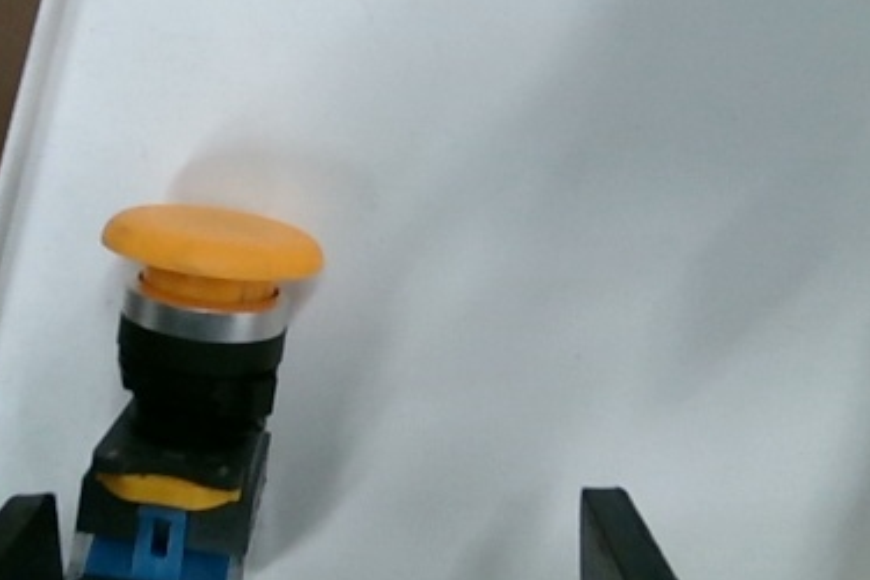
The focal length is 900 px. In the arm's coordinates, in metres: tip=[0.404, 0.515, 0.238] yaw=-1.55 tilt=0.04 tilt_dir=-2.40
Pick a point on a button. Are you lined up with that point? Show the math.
Button: at (189, 409)
Spot straight below the gripper: (330, 329)
Offset right in the picture ≈ -0.038 m
Offset up in the picture ≈ -0.013 m
Picture right, in the arm's axes = (cos(yaw), sin(yaw)) = (cos(-1.55), sin(-1.55)) = (0.021, -1.000)
Picture up, in the arm's axes = (-sin(yaw), cos(yaw)) = (1.000, 0.021)
Move = offset right × picture right + offset up × picture up = -0.038 × (0.021, -1.000) + (-0.013) × (1.000, 0.021) = (-0.014, 0.038) m
New position = tip + move = (0.404, 0.515) + (-0.014, 0.038) = (0.390, 0.553) m
Length of the move = √((-0.014)² + 0.038²) = 0.040 m
Lined up (within 0.02 m)? 0.040 ≥ 0.02, so no
